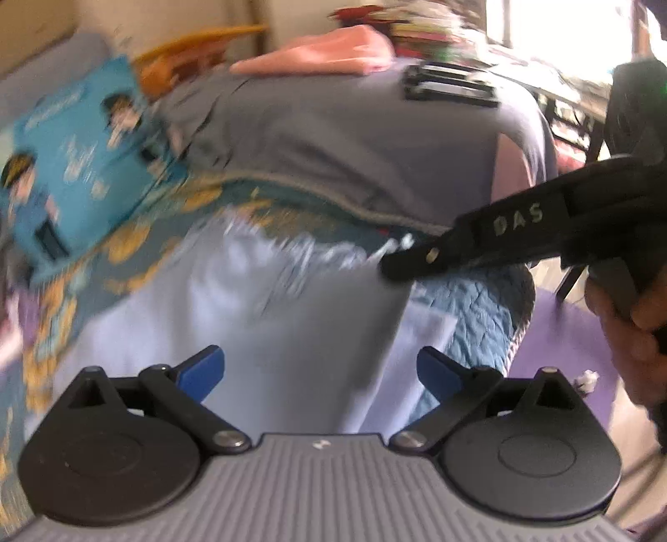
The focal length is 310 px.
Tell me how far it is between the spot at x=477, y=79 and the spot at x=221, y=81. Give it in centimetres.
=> Best guess: 41.3 cm.
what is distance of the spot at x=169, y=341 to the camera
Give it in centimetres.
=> Depth: 23.0 cm.
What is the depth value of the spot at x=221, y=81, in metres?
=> 0.456 m, roughly.
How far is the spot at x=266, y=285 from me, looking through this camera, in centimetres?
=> Roughly 26.3 cm from the viewpoint.
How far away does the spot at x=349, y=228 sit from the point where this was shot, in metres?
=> About 0.377 m.
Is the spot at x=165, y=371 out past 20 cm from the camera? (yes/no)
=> No
